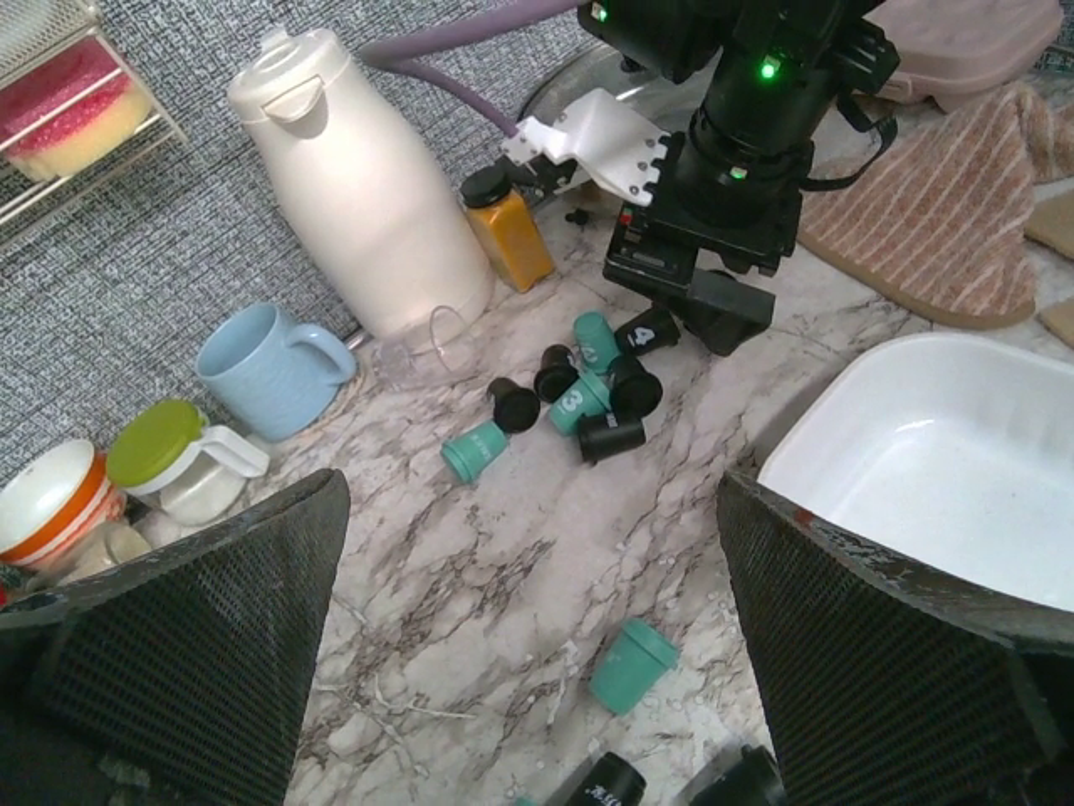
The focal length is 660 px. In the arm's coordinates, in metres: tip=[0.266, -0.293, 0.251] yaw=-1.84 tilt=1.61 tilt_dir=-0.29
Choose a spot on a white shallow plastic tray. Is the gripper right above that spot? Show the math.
White shallow plastic tray: pixel (933, 452)
Going straight down, the gripper lands at: (696, 755)
Offset right in the image ≈ 0.160 m
Offset up in the image ≈ 0.143 m
Image right, in the arm's axes = (cos(yaw), sin(yaw)) = (cos(-1.84), sin(-1.84)) = (-0.266, -0.964)
Image up, in the arm's axes = (-sin(yaw), cos(yaw)) = (0.964, -0.266)
Move = offset right × image right + offset up × image up = 0.160 × (-0.266, -0.964) + 0.143 × (0.964, -0.266) = (0.095, -0.192) m
Goal = tip + move = (0.266, -0.293) + (0.095, -0.192) = (0.361, -0.485) m
Distance to move = √(0.095² + (-0.192)²) = 0.214 m
Lined up (within 0.02 m)? 0.214 ≥ 0.02, so no
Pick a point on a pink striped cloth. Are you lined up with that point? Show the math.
Pink striped cloth: pixel (930, 230)
Going straight down, the gripper lands at: (696, 755)
Offset right in the image ≈ 0.216 m
Offset up in the image ≈ 0.302 m
Image right, in the arm's axes = (cos(yaw), sin(yaw)) = (cos(-1.84), sin(-1.84)) = (-0.266, -0.964)
Image up, in the arm's axes = (-sin(yaw), cos(yaw)) = (0.964, -0.266)
Move = offset right × image right + offset up × image up = 0.216 × (-0.266, -0.964) + 0.302 × (0.964, -0.266) = (0.234, -0.289) m
Goal = tip + move = (0.266, -0.293) + (0.234, -0.289) = (0.500, -0.582) m
Distance to move = √(0.234² + (-0.289)²) = 0.372 m
Lined up (within 0.02 m)? 0.372 ≥ 0.02, so no
